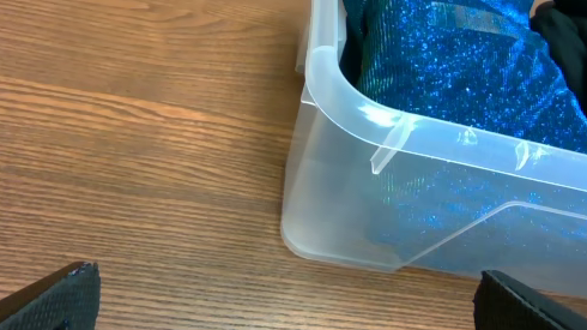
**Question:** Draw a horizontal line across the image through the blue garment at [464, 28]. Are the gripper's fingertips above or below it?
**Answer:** The gripper's fingertips appear below the blue garment at [464, 28] in the image.

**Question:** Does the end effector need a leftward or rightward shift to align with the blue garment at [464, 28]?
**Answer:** Right for the blue garment at [464, 28].

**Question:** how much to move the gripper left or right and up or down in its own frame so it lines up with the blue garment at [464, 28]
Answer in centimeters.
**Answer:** It's 9.0 centimeters to the right and 4.0 centimeters up.

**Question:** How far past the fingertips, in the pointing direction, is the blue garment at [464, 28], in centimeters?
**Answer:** The blue garment at [464, 28] is 13.2 centimeters ahead.

